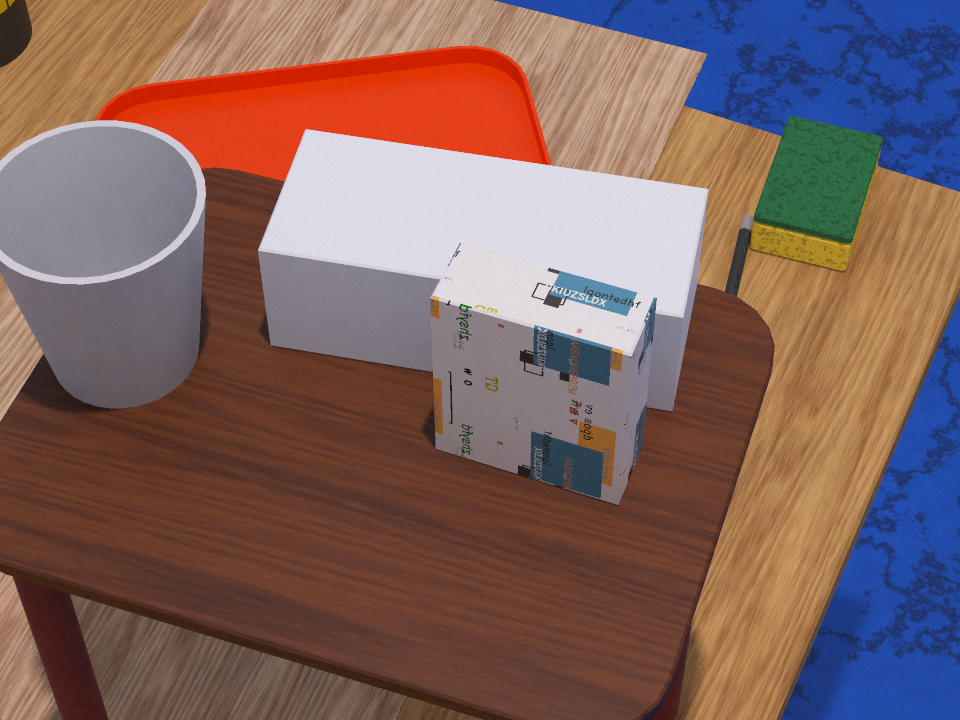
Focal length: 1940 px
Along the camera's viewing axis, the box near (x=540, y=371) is 64 cm out.
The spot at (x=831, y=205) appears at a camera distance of 114 cm.
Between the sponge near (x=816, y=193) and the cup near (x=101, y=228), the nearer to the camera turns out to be the cup.
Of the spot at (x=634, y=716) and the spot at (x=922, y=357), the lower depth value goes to the spot at (x=634, y=716).
